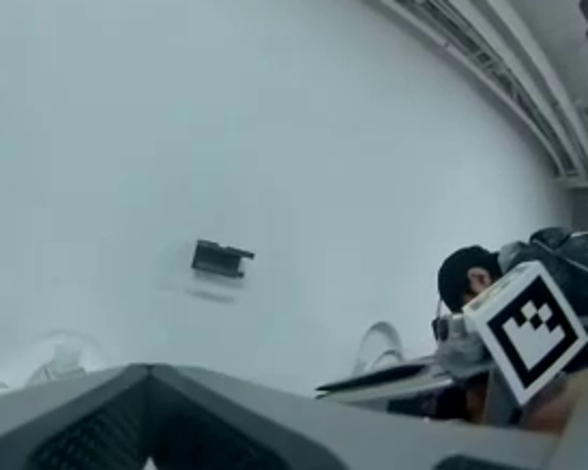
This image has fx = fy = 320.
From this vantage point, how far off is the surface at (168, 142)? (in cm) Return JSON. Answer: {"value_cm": 98.0}
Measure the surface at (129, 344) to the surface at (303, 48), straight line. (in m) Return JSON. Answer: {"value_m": 1.371}
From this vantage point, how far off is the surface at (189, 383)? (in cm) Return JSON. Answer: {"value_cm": 9.6}
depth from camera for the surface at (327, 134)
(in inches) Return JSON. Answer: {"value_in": 55.2}
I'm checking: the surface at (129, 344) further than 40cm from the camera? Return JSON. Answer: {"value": true}
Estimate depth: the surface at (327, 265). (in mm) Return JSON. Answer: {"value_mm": 1402}
